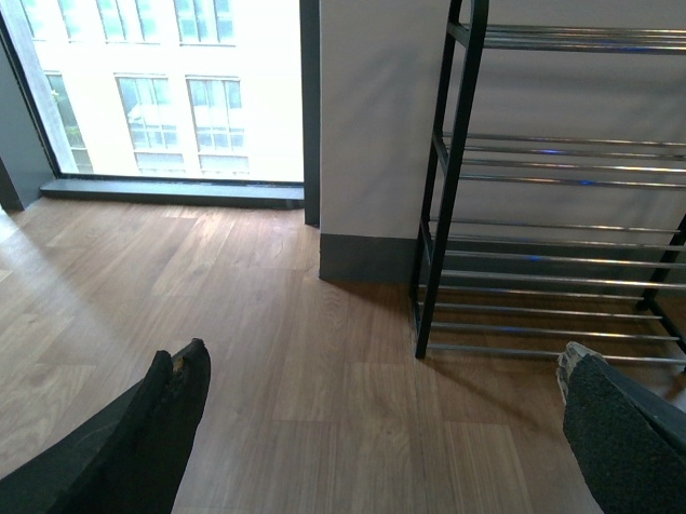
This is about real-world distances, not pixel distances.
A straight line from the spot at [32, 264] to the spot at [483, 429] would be 1047 mm long.
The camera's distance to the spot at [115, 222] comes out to 1213 mm.
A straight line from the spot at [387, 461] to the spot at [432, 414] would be 109 mm long.
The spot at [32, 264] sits 1014 mm from the camera.
